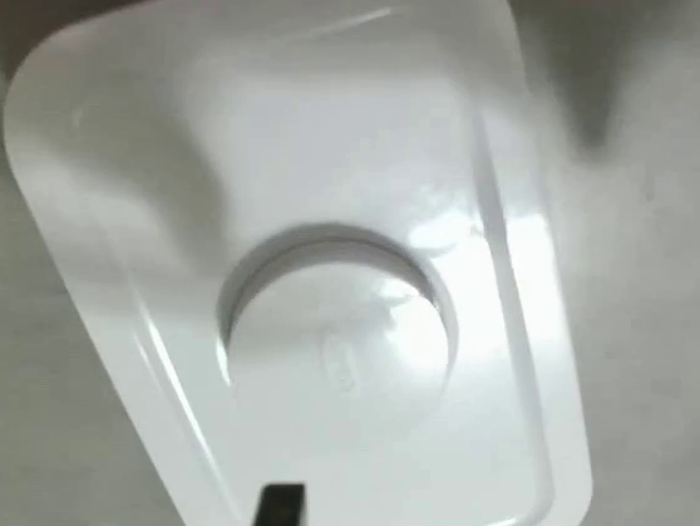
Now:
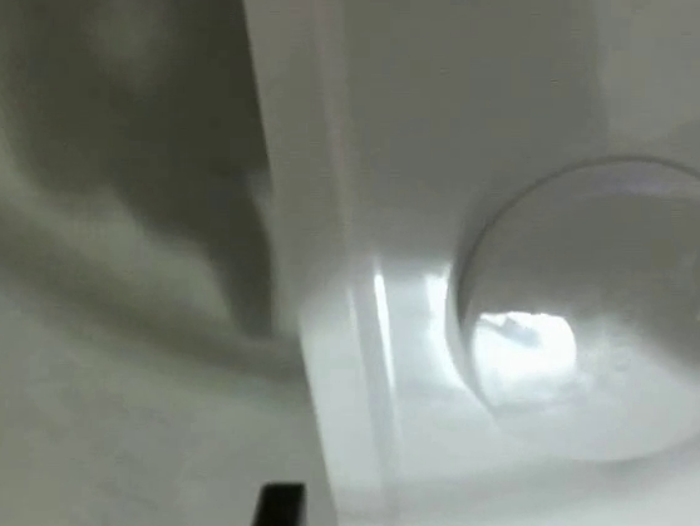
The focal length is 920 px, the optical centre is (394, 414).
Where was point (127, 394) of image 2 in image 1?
[38, 465]
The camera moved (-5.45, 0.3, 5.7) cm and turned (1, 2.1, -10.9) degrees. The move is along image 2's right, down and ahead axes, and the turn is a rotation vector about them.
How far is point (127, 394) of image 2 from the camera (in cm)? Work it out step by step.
Same point in image 1: (38, 465)
Lens distortion: small
Corrected for the turn = (38, 465) rotated by (-1, -2.1, 10.9) degrees = (-6, 409)
Parallax in x = -6 − 127 = -133 px
Pixels from centre = -6 − 394 = -400 px
Depth = (focal length × move right − pixels from centre × move ahead) ÷ parallax = (920 × (-5.45) − (-400) × 5.7) ÷ (-133) = (-5014 − (-2280)) ÷ (-133) = -2734 ÷ (-133) = 20.6 cm
